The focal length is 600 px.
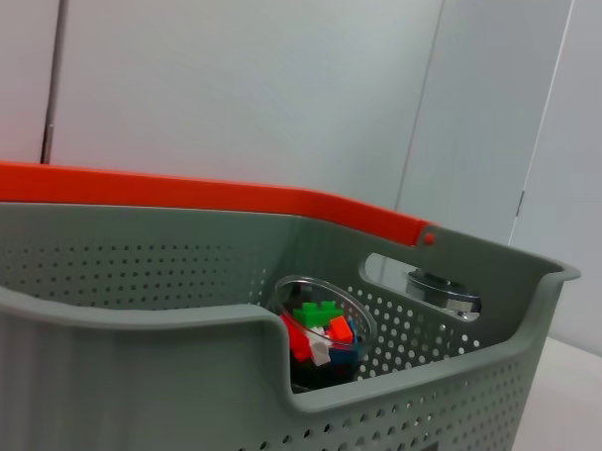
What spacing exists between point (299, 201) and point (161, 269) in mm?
139

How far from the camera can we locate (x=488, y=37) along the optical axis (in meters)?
0.736

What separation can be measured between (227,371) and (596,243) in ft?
2.787

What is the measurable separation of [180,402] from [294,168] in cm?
39.6

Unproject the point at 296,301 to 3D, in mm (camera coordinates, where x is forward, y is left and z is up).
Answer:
(430, 3, -54)

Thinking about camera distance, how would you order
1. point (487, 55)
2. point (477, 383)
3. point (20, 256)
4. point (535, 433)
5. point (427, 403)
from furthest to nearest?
point (487, 55)
point (535, 433)
point (20, 256)
point (477, 383)
point (427, 403)

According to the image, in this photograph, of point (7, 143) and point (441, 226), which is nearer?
point (7, 143)

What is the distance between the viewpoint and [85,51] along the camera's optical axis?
392 millimetres

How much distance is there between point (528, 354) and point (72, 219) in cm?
29.5

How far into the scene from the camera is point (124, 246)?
1.409 feet

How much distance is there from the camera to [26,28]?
14.47 inches

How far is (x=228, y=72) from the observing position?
1.560 ft

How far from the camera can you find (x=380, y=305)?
1.647 feet

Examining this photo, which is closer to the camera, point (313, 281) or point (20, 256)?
point (20, 256)

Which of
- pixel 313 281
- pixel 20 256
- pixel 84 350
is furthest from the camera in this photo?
pixel 313 281

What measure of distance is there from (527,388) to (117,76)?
13.13 inches

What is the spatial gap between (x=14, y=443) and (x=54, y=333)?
36 millimetres

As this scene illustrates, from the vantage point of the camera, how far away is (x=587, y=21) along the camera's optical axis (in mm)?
903

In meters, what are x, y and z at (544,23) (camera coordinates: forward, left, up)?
(0.851, -0.338, 0.283)

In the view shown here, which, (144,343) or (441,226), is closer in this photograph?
(144,343)

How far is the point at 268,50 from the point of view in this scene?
0.498 m

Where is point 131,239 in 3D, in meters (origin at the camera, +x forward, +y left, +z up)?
(0.432, 0.121, -0.010)

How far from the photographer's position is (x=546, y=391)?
2.292 ft
